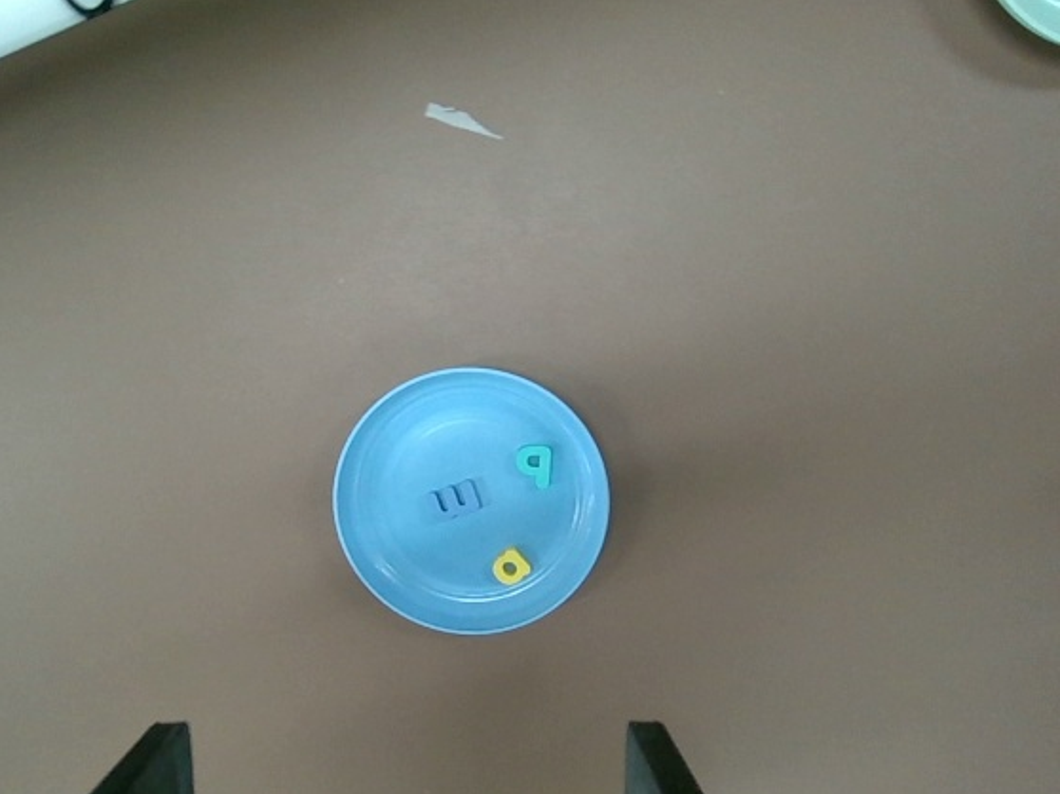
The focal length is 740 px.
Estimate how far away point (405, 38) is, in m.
0.49
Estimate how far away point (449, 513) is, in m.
0.55
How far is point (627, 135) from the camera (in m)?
0.49
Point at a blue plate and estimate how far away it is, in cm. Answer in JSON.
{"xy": [472, 481], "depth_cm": 54.3}
